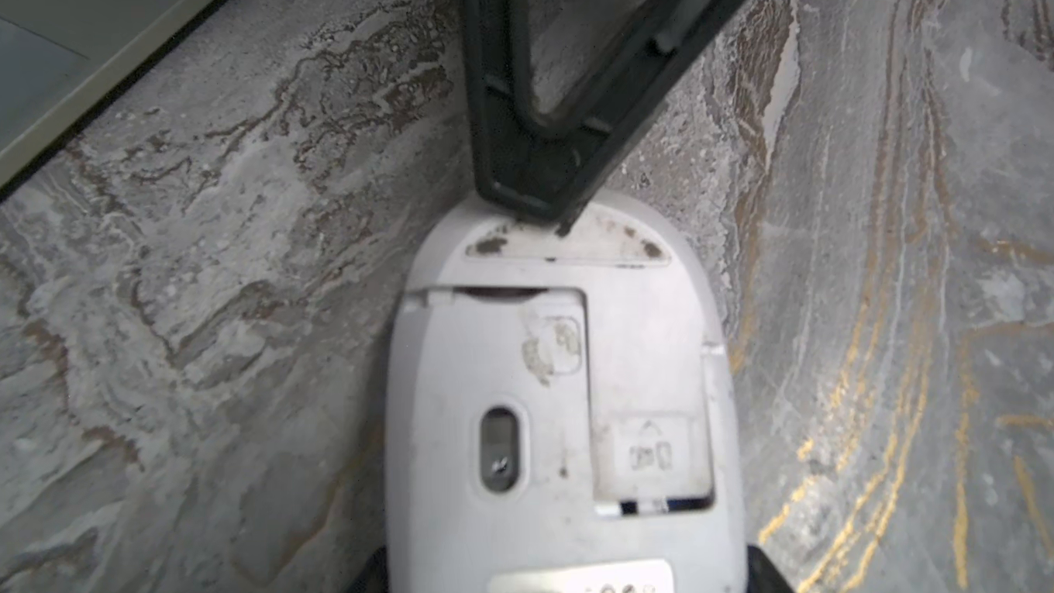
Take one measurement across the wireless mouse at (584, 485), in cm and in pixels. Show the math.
True size ~ 5.3 cm
Endpoints: (385, 487), (739, 484)
Apparent size = sqrt((739 - 385)**2 + (487 - 484)**2) = 354 px
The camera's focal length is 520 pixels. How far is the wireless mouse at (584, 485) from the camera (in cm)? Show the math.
Distance = focal length * true size / apparent size = 520 * 5.3 / 354 = 7.8 cm
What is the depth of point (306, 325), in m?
0.122
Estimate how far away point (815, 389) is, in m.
0.117
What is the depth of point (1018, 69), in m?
0.159
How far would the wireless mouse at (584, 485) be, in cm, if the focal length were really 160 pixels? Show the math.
Distance = focal length * true size / apparent size = 160 * 5.3 / 354 = 2.4 cm
